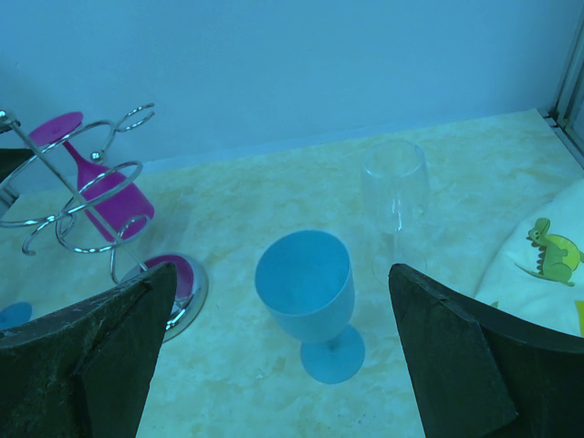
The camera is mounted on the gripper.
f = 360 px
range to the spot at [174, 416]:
40.0 centimeters
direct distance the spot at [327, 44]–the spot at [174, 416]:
57.4 centimeters
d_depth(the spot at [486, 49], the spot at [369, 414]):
21.1 centimeters
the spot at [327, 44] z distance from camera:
58.1 centimeters
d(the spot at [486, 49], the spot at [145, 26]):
55.5 centimeters
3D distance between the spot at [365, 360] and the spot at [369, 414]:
5.6 centimeters
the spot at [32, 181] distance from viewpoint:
84.2 centimeters
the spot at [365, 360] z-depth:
39.4 centimeters
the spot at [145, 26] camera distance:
58.0 centimeters
